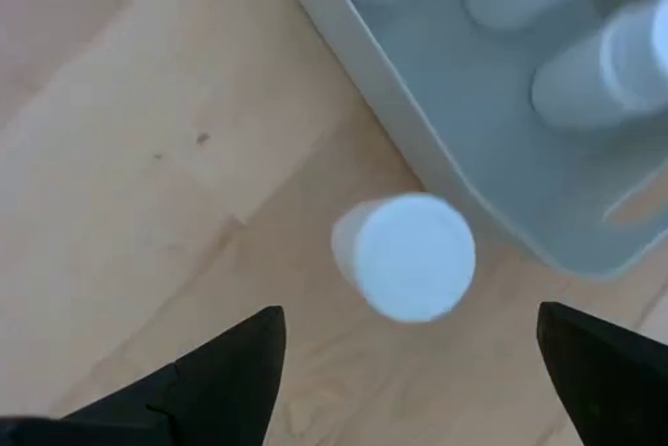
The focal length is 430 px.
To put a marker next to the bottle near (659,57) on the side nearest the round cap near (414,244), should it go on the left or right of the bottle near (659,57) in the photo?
left
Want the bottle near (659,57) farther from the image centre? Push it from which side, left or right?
left
